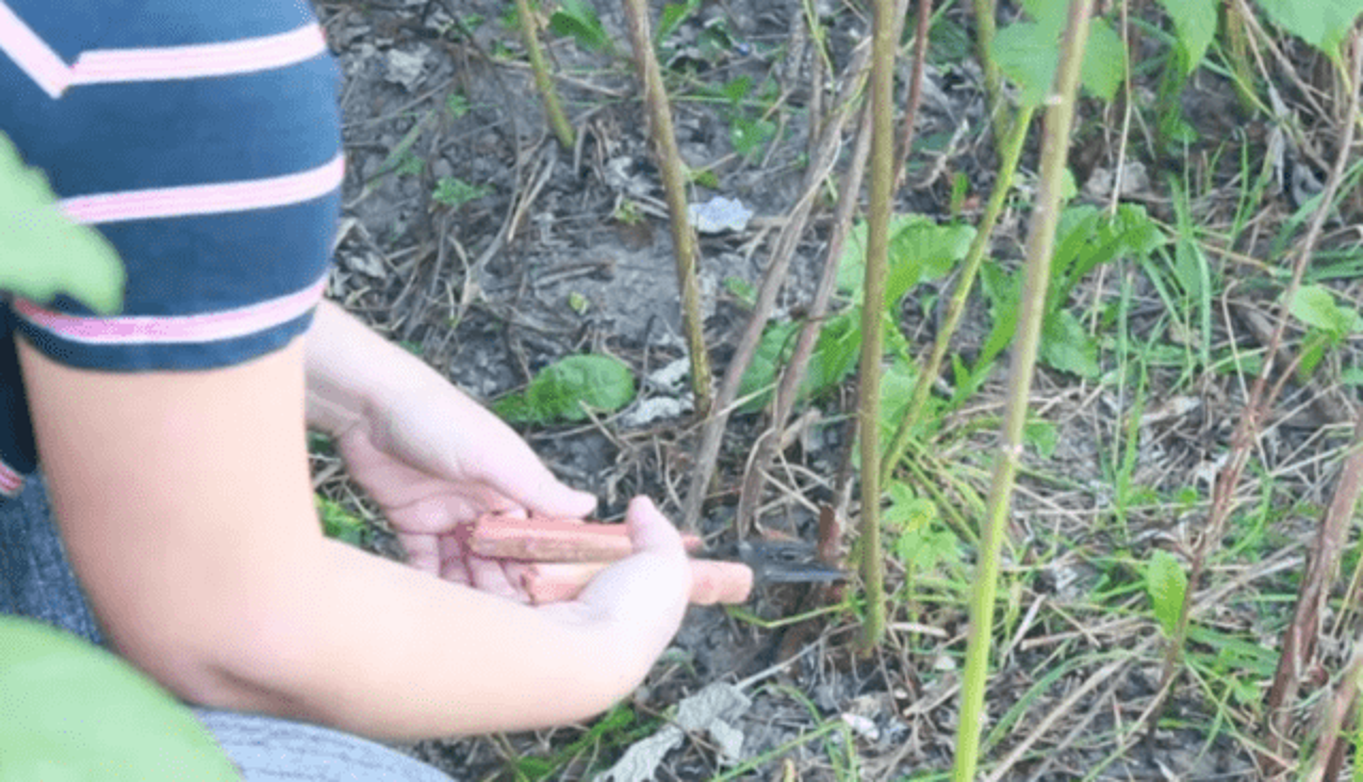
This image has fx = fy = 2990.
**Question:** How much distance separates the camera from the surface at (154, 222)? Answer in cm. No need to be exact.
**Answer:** 117 cm

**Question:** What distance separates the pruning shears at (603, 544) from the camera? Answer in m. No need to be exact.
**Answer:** 1.57 m

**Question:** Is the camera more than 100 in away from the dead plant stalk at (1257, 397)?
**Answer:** nope

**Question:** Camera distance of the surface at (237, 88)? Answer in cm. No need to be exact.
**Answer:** 116 cm

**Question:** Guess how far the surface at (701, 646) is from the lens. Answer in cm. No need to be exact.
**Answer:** 188 cm

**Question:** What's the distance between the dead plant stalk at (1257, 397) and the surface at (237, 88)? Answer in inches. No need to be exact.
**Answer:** 26 in

